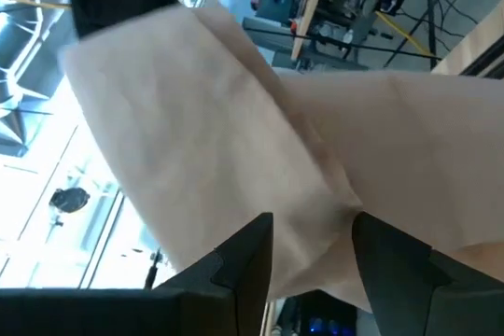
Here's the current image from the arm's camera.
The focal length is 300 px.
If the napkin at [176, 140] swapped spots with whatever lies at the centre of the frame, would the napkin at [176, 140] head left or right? Right.
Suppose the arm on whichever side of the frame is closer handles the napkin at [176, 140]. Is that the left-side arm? Yes.
